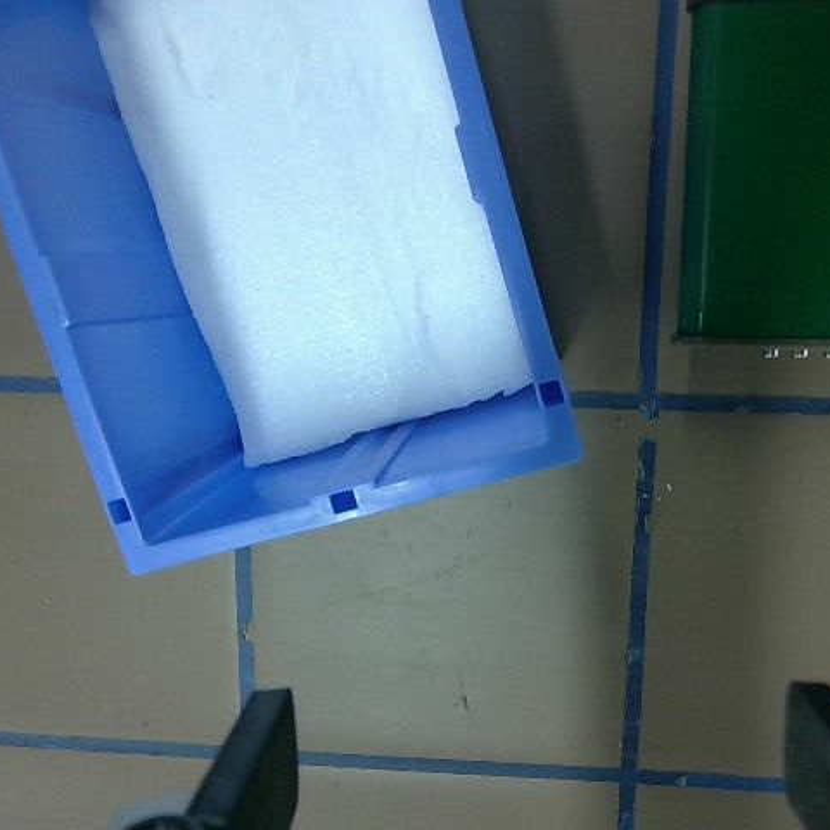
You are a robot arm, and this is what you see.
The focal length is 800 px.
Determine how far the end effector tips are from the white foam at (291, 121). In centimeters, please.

34.6 centimeters away.

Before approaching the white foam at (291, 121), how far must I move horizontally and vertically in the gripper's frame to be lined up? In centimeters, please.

Shift 10.8 centimeters left and 18.0 centimeters up.

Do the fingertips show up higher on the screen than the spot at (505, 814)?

Yes.

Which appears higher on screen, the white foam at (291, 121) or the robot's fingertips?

In the image, the white foam at (291, 121) appears higher than the robot's fingertips.

